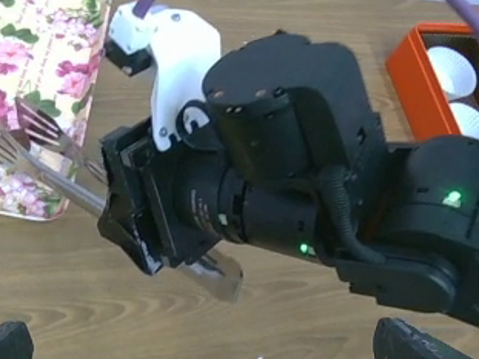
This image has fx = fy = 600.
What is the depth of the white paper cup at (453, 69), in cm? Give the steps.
Actual size ≈ 6.5 cm
Endpoints: (445, 47), (464, 96)
Size in pixels = √((464 − 445)² + (96 − 47)²) = 53 px
Distance from the camera = focal length × actual size ÷ size in pixels = 600 × 6.5 ÷ 53 = 73.6 cm
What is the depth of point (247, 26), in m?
0.686
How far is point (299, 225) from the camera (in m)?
0.306
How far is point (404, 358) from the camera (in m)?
0.127
